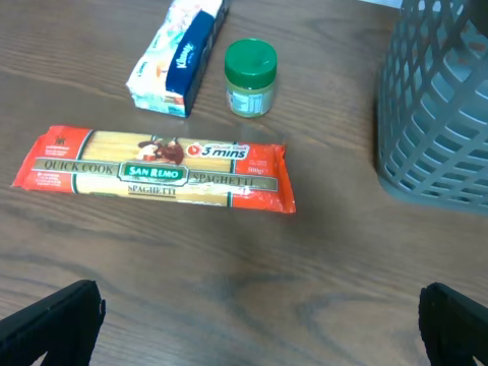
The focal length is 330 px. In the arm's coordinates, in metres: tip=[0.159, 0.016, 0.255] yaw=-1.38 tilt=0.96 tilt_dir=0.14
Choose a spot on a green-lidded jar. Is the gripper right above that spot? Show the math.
Green-lidded jar: pixel (251, 56)
Spot straight below the gripper: (238, 345)
Gap right in the image ~ 0.001 m
Gap up in the image ~ 0.313 m
Image right, in the arm's axes = (cos(yaw), sin(yaw)) = (cos(-1.38), sin(-1.38)) = (0.190, -0.982)
Image up, in the arm's axes = (-sin(yaw), cos(yaw)) = (0.982, 0.190)
Move = gap right * image right + gap up * image up = 0.001 * (0.190, -0.982) + 0.313 * (0.982, 0.190) = (0.308, 0.058) m
Target = tip + move = (0.159, 0.016) + (0.308, 0.058) = (0.467, 0.074) m
Distance to move = sqrt(0.308**2 + 0.058**2) = 0.313 m
Lined up (within 0.02 m)? 0.313 >= 0.02, so no
